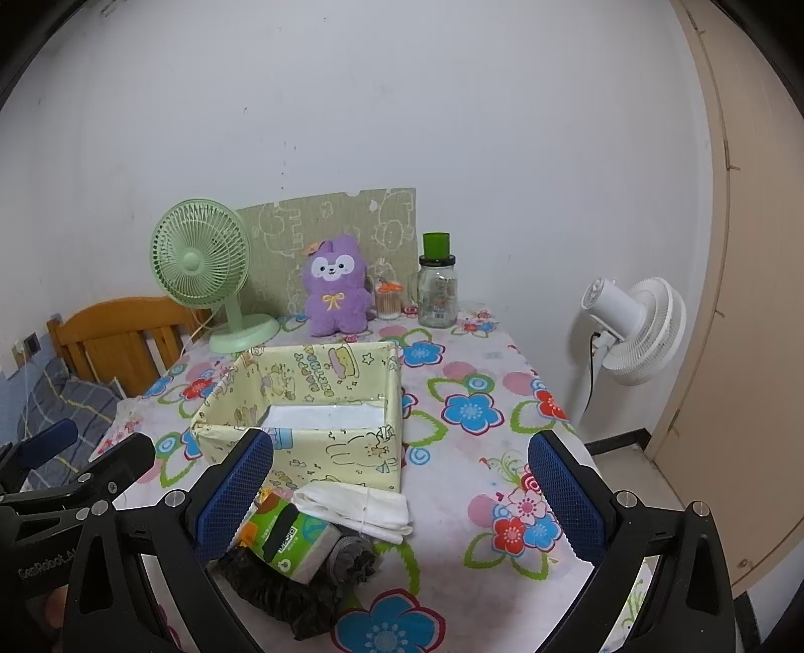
The green desk fan @ (199, 241) is the target; the vertical direction the yellow cartoon-print box @ (356, 375) needs to travel in the image is up.
Pushing the white cloth @ (375, 513) to the green desk fan @ (199, 241) moves it, in depth from the camera, farther
Pushing the white cloth @ (375, 513) to the yellow cartoon-print box @ (356, 375) moves it, in depth from the camera, farther
